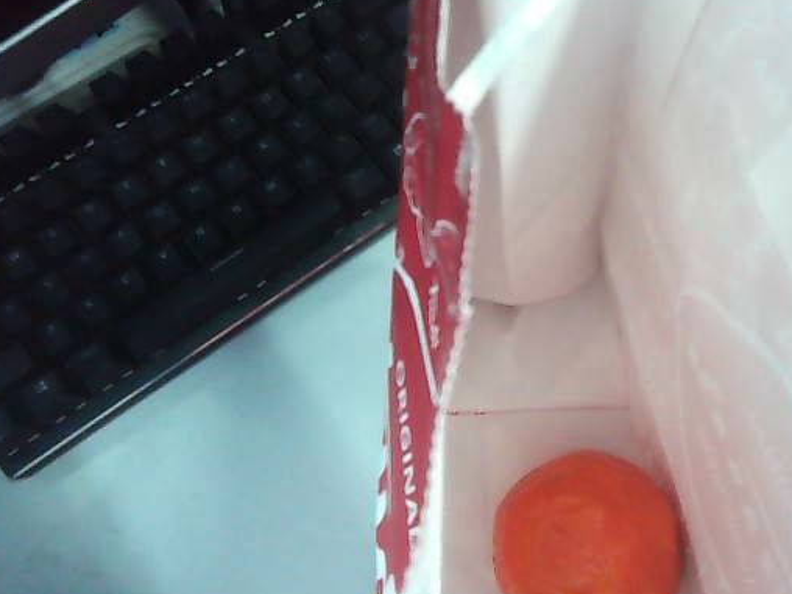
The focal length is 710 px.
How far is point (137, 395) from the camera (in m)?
0.334
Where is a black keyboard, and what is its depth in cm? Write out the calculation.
Pixel: (142, 236)
Edges: (106, 75), (267, 308)
Size in the image = sqrt((267 - 106)**2 + (308 - 75)**2) = 283 px
Real size ~ 14.1 cm
Depth = focal length * real size / size in the image = 710 * 14.1 / 283 = 35.4 cm
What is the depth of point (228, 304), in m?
0.341
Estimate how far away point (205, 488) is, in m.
0.334
